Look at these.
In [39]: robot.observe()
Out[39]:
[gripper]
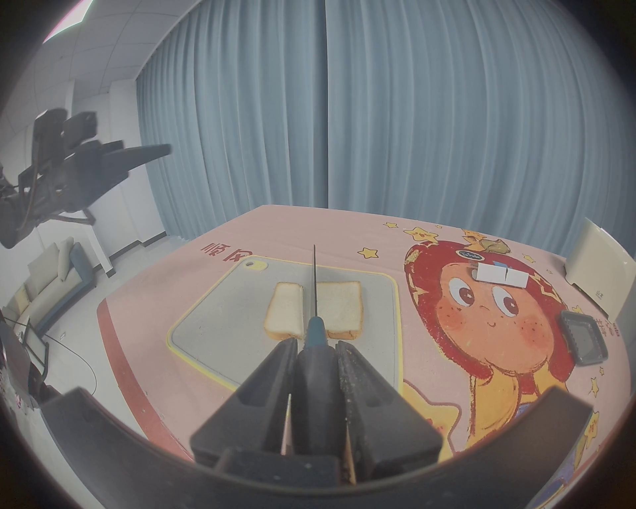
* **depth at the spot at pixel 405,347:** 6 in
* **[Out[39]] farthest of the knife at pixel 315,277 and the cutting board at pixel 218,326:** The knife
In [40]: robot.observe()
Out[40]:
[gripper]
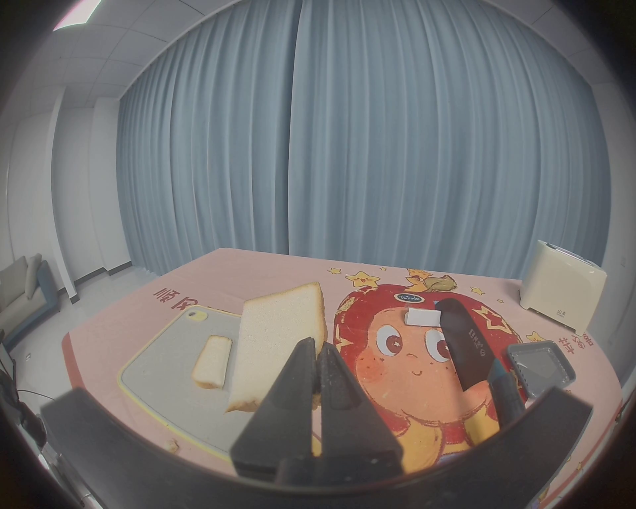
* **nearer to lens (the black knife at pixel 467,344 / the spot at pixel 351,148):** The black knife at pixel 467,344
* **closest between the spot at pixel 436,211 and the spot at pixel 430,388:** The spot at pixel 430,388
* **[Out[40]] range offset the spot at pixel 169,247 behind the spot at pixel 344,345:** 47 in
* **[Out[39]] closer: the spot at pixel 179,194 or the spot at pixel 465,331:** The spot at pixel 465,331
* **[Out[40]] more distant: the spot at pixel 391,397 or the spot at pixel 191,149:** The spot at pixel 191,149
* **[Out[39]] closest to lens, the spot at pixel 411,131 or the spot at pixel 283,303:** The spot at pixel 283,303
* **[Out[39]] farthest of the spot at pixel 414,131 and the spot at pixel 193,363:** The spot at pixel 414,131
